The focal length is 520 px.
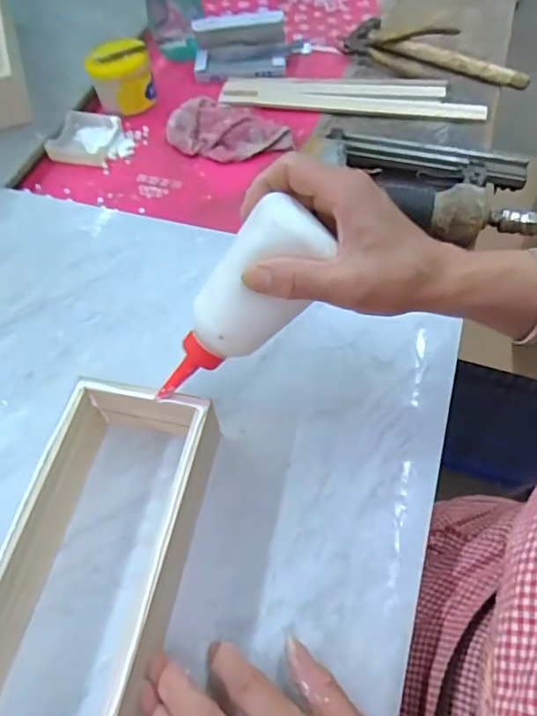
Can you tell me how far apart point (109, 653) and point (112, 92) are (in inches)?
24.65

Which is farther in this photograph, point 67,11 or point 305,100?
point 67,11

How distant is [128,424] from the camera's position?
408 mm

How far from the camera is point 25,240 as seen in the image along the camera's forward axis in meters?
0.539

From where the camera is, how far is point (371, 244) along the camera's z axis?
0.291 meters

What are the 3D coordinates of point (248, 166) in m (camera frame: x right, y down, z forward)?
(-0.023, -0.221, 0.599)

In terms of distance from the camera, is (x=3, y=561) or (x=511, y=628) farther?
(x=3, y=561)

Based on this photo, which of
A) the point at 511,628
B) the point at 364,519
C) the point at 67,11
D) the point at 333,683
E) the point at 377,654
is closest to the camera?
the point at 511,628

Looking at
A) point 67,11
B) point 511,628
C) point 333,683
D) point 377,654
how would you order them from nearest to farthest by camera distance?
point 511,628 → point 333,683 → point 377,654 → point 67,11

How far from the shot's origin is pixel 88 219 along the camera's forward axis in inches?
21.49

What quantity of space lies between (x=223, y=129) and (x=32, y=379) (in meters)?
0.363

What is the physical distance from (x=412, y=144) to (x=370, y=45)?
23.3cm

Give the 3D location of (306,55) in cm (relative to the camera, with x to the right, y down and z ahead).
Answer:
(5.4, -42.5, 73.0)

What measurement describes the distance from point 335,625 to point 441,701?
0.074m

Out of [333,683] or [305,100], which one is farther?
[305,100]

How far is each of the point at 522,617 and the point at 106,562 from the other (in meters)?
0.273

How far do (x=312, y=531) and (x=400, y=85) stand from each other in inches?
22.49

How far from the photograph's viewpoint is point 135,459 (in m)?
0.400

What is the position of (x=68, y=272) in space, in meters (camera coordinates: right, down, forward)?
(-0.196, -0.084, 0.510)

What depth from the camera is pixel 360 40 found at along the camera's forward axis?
0.708 m

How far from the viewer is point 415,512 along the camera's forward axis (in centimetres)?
37.0

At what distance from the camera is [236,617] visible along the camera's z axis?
340mm

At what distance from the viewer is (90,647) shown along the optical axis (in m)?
0.333
